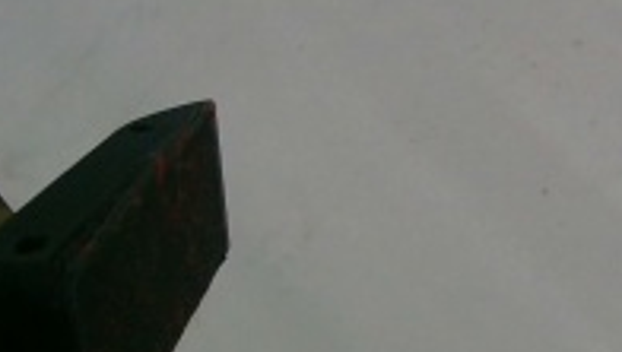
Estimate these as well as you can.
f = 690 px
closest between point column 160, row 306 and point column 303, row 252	point column 160, row 306
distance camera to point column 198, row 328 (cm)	33.5
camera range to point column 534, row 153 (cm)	30.6
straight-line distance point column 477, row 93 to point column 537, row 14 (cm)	4.9
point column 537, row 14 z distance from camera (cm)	31.4
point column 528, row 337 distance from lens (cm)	29.7
